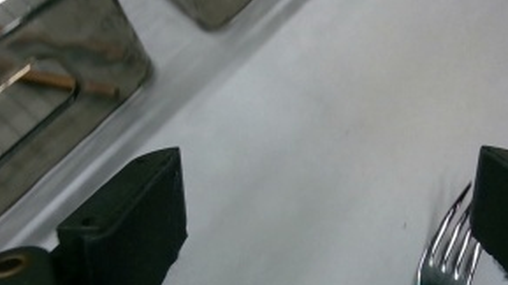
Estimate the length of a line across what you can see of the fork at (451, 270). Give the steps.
True size ≈ 2.5 cm
Opposite edges: (420, 260), (472, 277)
Size in the image = sqrt((472 - 420)^2 + (277 - 260)^2) = 55 px
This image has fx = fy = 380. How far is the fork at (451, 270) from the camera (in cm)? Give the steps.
Distance = focal length * true size / size in the image = 380 * 2.5 / 55 = 17.3 cm
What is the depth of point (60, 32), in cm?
13.6
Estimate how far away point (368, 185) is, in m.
0.190
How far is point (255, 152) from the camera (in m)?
0.192
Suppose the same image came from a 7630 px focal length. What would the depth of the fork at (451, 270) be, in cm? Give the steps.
Distance = focal length * true size / size in the image = 7630 * 2.5 / 55 = 346.8 cm
